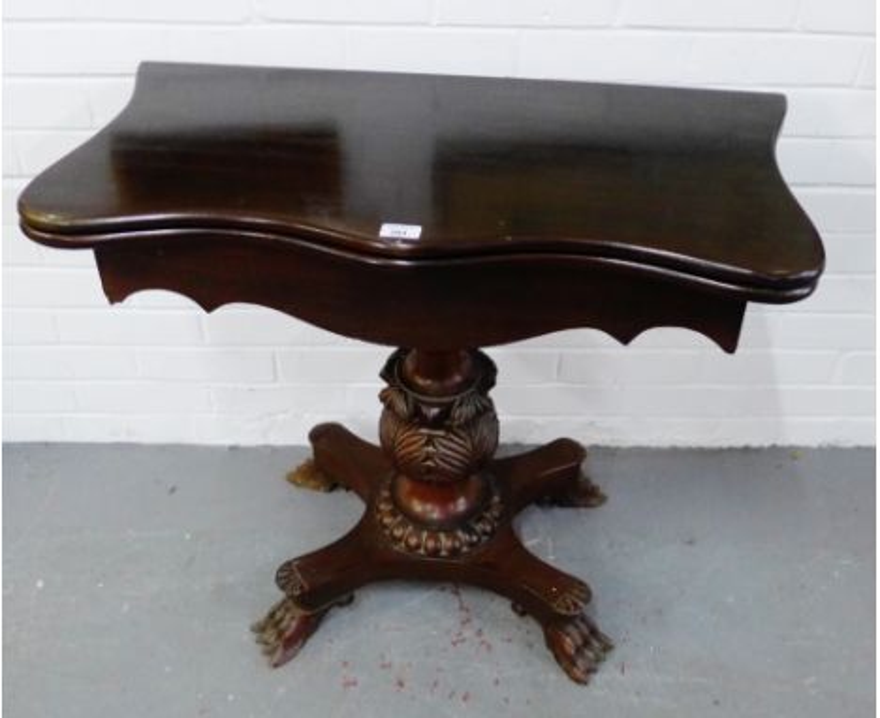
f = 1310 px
The span of the curved table leg seen at (548, 476) from edge to edge is 9 cm.
Comparing the polished wood table top seen at (437, 273) and the hairy paw foot seen at (284, 630), the smaller distance from the camera belongs to the polished wood table top.
A ruler laid along the polished wood table top seen at (437, 273) would read about 87 cm.
The camera is separated from the curved table leg seen at (548, 476) by 196 cm.
